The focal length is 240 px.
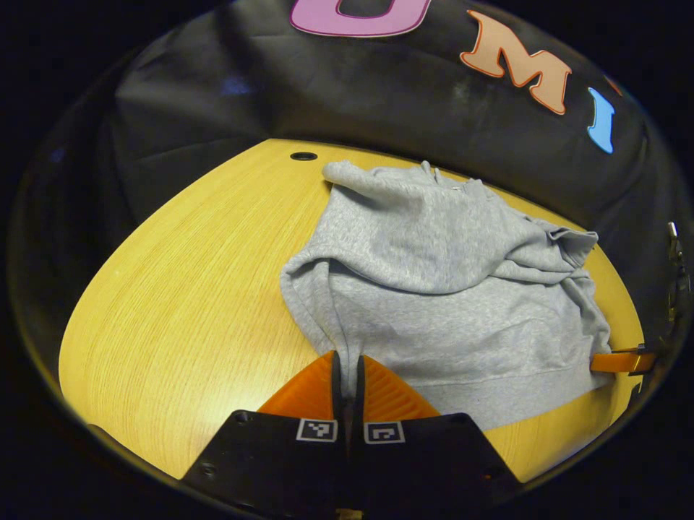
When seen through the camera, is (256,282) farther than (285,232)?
No

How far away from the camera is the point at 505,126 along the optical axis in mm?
345

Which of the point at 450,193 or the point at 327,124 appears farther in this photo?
the point at 327,124

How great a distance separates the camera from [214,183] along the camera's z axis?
302 mm

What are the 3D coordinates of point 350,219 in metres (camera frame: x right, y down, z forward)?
(0.003, -0.045, 0.225)

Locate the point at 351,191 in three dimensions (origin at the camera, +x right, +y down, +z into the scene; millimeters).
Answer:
(5, -88, 251)

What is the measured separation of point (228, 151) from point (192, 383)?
1.760 ft

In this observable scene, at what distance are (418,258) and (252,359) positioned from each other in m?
0.156

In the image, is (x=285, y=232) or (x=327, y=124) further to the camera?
(x=327, y=124)

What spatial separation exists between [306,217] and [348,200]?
0.177 ft

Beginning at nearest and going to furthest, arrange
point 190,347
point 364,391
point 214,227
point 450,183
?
point 364,391 → point 190,347 → point 214,227 → point 450,183

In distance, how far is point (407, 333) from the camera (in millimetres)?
154

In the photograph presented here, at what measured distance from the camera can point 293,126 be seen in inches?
16.88

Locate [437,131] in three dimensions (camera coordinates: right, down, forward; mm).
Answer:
(194, -319, 404)

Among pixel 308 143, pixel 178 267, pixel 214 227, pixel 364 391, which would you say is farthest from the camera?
pixel 308 143

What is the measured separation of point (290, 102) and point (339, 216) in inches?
14.95

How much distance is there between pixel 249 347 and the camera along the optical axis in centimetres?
14.3

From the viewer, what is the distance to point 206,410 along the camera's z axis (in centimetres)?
10.1

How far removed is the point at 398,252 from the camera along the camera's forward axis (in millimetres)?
190

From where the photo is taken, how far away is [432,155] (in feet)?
1.499

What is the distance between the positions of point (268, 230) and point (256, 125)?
1.257ft

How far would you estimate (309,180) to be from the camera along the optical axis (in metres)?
0.326

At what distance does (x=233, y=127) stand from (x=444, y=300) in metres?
0.558
